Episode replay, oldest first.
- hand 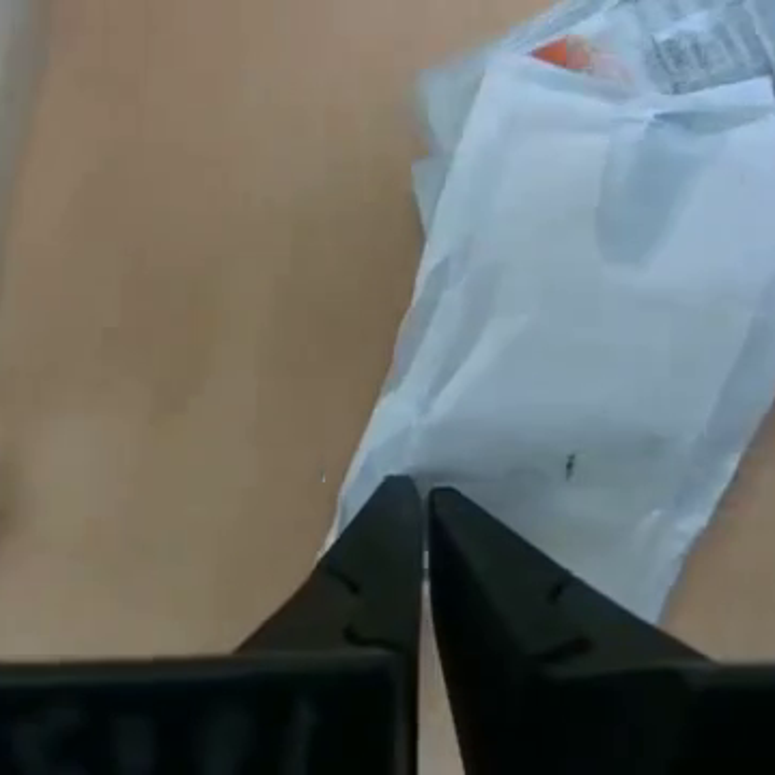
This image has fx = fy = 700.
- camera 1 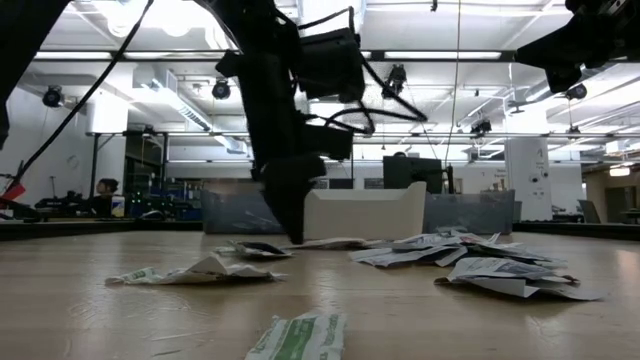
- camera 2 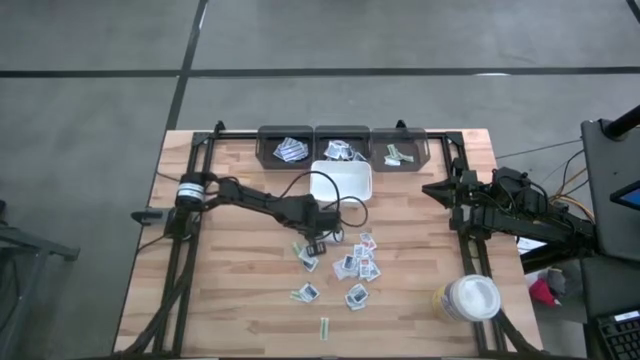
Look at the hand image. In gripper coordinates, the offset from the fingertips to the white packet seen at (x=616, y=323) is 27 millimetres to the right, 30 millimetres up and 3 millimetres forward.
